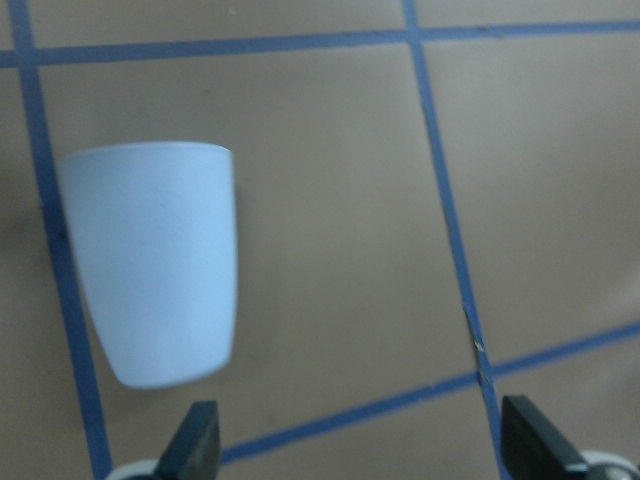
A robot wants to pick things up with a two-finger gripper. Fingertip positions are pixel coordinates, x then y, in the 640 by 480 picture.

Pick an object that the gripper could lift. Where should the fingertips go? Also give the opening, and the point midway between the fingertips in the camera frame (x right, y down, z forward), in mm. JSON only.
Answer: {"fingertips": [[68, 281], [246, 256]], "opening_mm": 90, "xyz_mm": [-85, 14, 247]}

